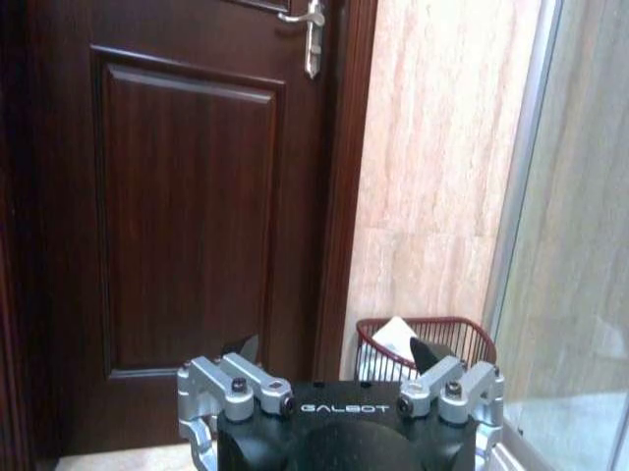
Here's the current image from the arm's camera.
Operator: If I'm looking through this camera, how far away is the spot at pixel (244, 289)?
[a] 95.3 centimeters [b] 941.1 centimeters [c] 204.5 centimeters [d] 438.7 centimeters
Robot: [a] 95.3 centimeters
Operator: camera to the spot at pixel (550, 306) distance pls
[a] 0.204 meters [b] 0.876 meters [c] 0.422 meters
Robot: [b] 0.876 meters
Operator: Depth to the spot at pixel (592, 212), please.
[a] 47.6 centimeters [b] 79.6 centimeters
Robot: [b] 79.6 centimeters
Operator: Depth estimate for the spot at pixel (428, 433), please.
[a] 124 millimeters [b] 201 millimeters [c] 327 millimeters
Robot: [a] 124 millimeters
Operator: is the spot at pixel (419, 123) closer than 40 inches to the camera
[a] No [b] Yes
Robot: [b] Yes
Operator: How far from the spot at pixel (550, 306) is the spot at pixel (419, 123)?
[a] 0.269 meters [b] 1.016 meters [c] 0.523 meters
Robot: [c] 0.523 meters
